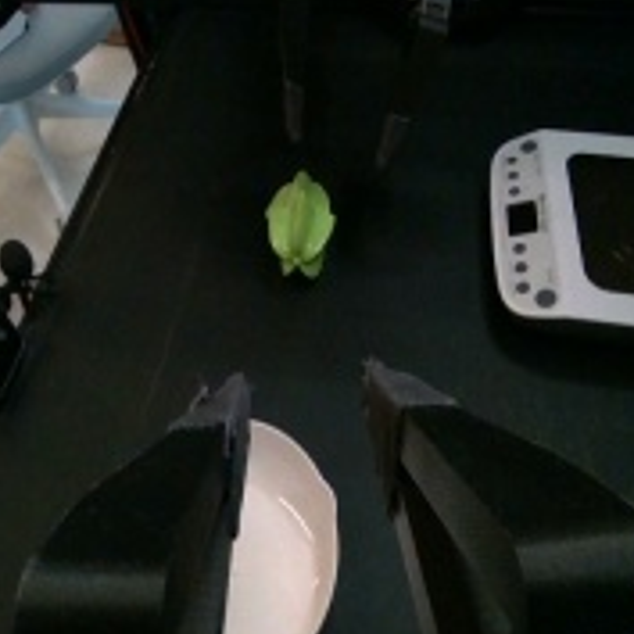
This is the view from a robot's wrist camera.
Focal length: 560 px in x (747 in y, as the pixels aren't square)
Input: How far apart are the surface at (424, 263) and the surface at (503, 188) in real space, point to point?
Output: 2.8 inches
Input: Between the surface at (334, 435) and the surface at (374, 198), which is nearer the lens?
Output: the surface at (334, 435)
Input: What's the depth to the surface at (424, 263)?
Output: 16.9 inches
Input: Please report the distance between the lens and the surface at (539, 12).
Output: 22.2 inches
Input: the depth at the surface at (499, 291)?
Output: 15.2 inches
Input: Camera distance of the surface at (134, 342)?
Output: 15.7 inches
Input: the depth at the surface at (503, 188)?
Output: 16.8 inches
